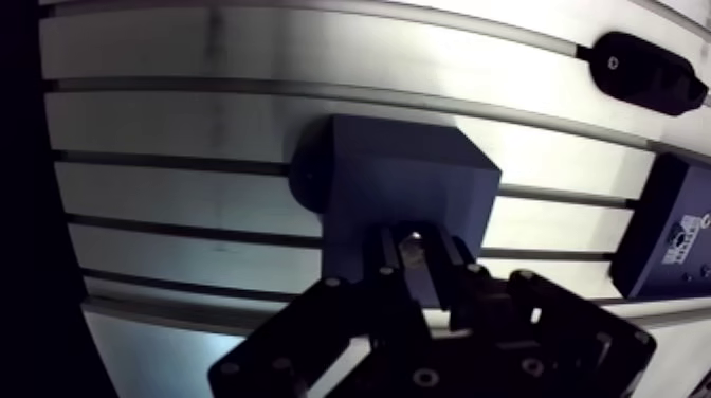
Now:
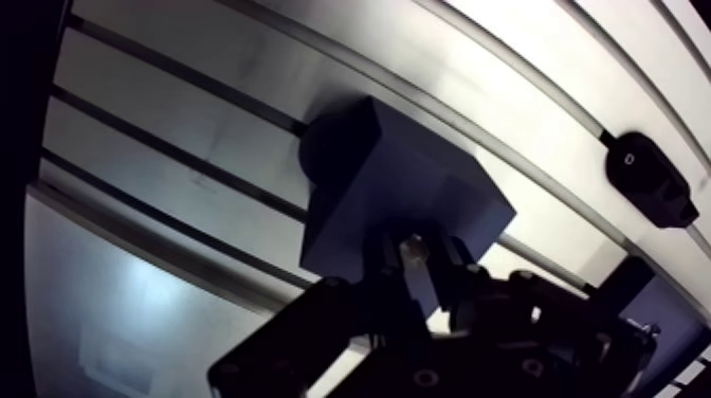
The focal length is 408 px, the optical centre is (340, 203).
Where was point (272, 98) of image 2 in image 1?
[249, 153]
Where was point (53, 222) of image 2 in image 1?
[115, 327]
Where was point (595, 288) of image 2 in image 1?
[636, 200]
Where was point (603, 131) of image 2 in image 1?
[577, 47]
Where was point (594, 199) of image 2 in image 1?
[596, 117]
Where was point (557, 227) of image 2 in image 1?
[570, 158]
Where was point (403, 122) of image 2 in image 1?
[367, 128]
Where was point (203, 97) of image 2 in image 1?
[192, 176]
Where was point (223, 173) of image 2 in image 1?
[239, 232]
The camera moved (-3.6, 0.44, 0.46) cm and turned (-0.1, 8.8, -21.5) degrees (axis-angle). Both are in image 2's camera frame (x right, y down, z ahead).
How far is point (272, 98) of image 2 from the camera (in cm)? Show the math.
Same point in image 1: (249, 153)
Lens distortion: small
Without the rotation = (249, 153) rotated by (0.1, -8.8, 21.5) degrees = (208, 107)
Parallax in x = 208 − 272 = -64 px
Pixels from centre = 208 − 340 = -132 px
Depth = (focal length × move right − pixels from centre × move ahead) ÷ parallax = (408 × (-3.6) − (-132) × 0.46) ÷ (-64) = (-1468.8 − (-60.72)) ÷ (-64) = -1408.08 ÷ (-64) = 22.0 cm
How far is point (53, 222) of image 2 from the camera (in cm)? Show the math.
Same point in image 1: (115, 327)
Lens distortion: too large to triangulate
Depth by eye ≈ 24.9 cm
